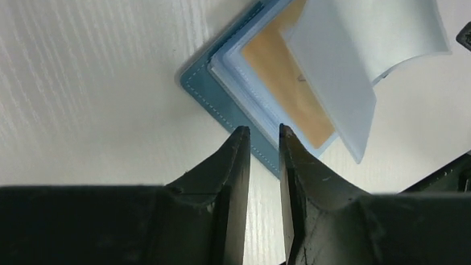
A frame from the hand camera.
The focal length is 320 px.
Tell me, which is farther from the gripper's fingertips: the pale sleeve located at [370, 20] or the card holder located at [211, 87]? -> pale sleeve
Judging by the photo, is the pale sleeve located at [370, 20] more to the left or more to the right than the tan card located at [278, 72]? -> right
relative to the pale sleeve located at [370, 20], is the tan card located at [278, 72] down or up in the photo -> down
